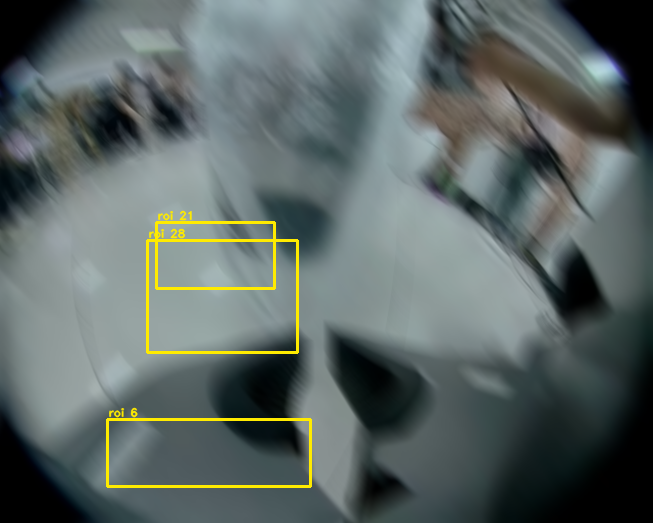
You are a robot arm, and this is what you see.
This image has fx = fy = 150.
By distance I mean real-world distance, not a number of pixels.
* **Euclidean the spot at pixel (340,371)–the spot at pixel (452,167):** 2.323 meters
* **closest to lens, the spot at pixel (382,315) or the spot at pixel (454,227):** the spot at pixel (382,315)
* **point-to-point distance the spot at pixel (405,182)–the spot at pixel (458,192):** 0.746 meters
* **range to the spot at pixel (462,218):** 0.815 meters
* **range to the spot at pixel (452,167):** 1.352 meters
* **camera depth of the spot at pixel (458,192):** 1.180 meters
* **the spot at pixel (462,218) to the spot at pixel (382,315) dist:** 1.107 meters
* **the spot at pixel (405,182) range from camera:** 1.042 meters
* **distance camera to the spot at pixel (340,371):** 0.098 meters
